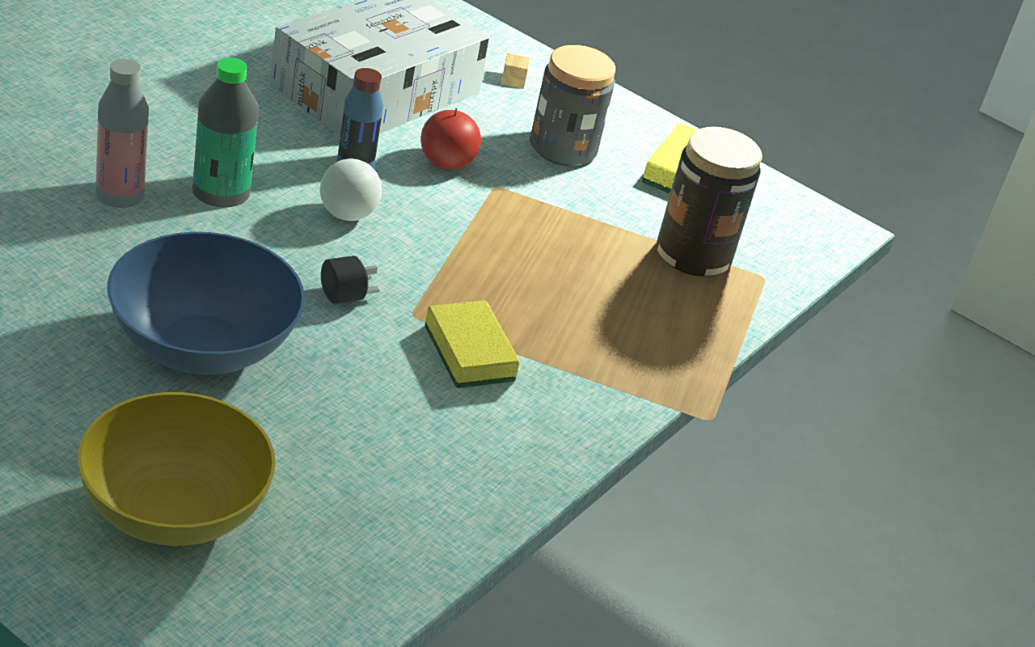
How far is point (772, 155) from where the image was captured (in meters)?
3.408

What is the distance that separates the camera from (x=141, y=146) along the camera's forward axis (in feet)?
5.926

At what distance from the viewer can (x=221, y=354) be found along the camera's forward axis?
159.0 centimetres

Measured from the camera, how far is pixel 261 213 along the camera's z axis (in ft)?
6.156

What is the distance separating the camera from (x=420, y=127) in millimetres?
2066

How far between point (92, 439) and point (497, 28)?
98.3 centimetres

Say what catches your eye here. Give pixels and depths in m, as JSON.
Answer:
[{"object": "charger", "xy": [347, 279], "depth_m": 1.757}, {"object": "bottle", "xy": [226, 137], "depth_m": 1.817}]

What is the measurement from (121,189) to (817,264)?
2.557 ft

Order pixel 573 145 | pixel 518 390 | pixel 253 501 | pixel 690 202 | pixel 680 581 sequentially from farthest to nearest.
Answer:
pixel 680 581
pixel 573 145
pixel 690 202
pixel 518 390
pixel 253 501

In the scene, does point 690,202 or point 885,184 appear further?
point 885,184

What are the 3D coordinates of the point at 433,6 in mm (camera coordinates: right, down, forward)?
(-104, -389, 2134)

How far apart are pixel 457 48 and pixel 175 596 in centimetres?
85.8

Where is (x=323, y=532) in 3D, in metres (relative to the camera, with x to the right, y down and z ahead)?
(-0.171, 0.184, 1.529)

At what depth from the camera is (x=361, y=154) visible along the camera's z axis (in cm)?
194.8

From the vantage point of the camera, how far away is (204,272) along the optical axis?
5.688ft

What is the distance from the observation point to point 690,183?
1864 millimetres

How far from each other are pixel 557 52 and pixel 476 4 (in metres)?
1.700

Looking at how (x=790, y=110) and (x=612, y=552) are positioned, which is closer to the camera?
(x=612, y=552)
